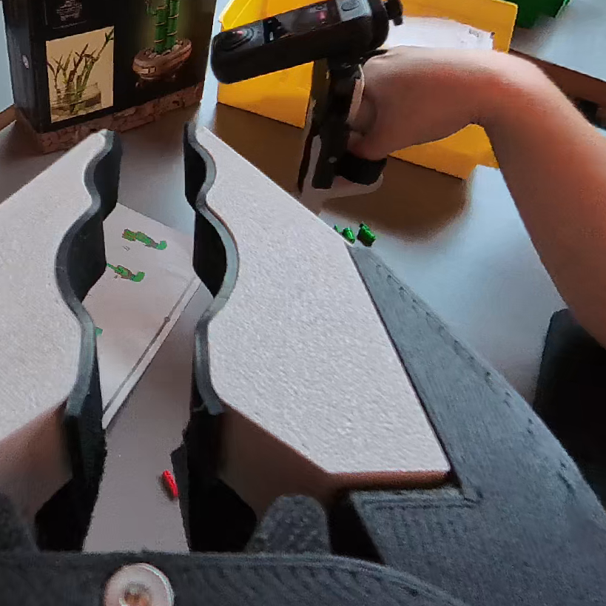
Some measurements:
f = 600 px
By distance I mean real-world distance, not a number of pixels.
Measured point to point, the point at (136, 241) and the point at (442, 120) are 249 millimeters apart.
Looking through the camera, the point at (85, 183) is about 103 millimeters away.
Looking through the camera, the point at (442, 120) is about 420 millimeters away.
